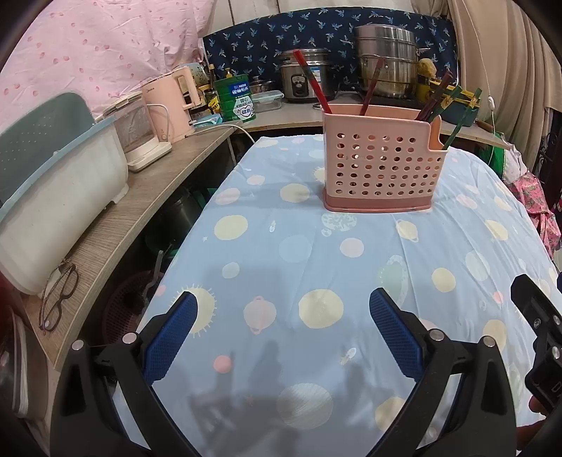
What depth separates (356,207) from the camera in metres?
0.305

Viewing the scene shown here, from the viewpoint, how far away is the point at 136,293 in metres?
0.534

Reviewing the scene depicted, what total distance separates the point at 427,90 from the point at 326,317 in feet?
3.468

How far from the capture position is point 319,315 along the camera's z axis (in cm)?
20.3

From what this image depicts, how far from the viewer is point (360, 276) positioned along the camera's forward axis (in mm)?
229

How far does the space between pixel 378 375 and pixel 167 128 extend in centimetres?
76.0

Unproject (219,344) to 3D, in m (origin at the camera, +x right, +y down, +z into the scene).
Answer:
(-0.064, 0.119, 0.191)

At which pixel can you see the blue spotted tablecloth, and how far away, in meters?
(316,253), 0.260 meters

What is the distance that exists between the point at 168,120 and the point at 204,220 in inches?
16.62

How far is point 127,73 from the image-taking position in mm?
492

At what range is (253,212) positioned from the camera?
0.332m

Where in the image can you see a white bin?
(60, 197)

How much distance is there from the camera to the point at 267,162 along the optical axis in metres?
0.449

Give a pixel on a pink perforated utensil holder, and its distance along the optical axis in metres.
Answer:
[381,158], 0.248 metres

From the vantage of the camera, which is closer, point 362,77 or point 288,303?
point 288,303

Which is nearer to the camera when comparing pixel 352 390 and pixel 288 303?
pixel 352 390

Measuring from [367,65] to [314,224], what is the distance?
76.0cm

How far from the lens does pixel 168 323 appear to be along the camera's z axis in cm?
7.9

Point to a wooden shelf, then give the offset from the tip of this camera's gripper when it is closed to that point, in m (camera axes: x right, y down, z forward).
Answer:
(148, 197), offset (-0.254, -0.093, 0.222)

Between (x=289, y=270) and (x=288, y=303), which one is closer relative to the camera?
(x=288, y=303)

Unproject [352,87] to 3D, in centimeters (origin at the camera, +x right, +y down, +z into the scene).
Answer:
(39.3, -78.2, 97.6)
